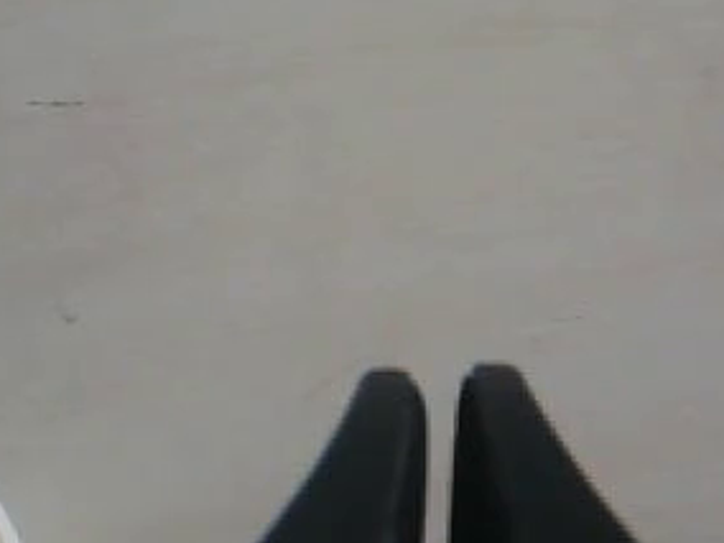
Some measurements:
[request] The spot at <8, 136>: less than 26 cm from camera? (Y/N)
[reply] N
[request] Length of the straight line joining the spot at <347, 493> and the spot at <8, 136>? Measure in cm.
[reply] 39.6 cm
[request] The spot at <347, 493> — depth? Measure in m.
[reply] 0.094 m
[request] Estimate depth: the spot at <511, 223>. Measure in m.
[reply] 0.379 m
